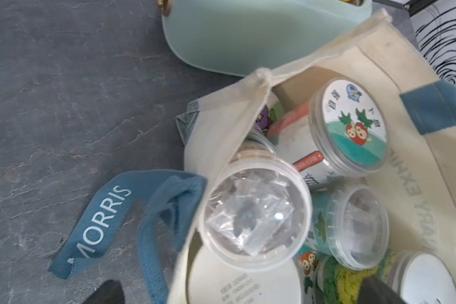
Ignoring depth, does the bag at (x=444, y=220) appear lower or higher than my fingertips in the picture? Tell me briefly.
The bag at (x=444, y=220) is higher in the picture.

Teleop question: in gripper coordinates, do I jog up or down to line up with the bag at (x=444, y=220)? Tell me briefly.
Move the gripper down.

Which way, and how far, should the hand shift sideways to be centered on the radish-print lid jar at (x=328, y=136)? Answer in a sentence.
The lateral shift required before the jaws line up with the radish-print lid jar at (x=328, y=136) is 7.1 cm right.

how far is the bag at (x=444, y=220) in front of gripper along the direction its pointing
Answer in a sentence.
Moving straight along its axis, the tool tip reaches the level of the bag at (x=444, y=220) after 13.3 cm.

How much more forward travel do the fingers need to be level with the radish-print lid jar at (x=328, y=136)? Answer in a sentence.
To be level with the radish-print lid jar at (x=328, y=136), the gripper must still advance 13.8 cm.

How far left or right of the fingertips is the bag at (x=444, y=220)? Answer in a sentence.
Measured left/right from the fingertips, the bag at (x=444, y=220) sits 18.6 cm right.

